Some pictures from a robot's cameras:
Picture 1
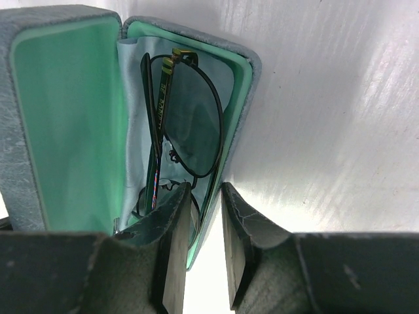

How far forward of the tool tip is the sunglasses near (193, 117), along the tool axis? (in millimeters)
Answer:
23 millimetres
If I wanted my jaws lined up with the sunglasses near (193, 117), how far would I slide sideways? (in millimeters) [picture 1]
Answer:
7 millimetres left
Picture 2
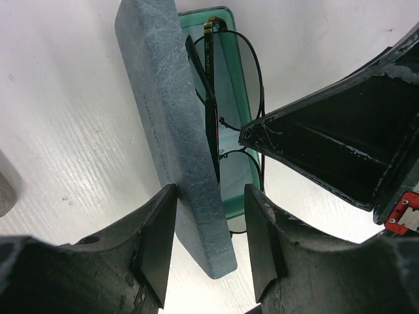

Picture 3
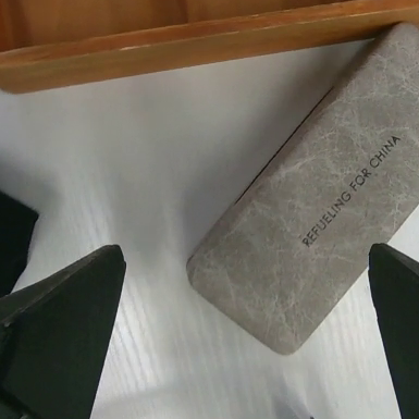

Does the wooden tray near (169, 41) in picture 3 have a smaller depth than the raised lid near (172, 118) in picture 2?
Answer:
no
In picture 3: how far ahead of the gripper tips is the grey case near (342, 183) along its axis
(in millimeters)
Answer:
49 millimetres
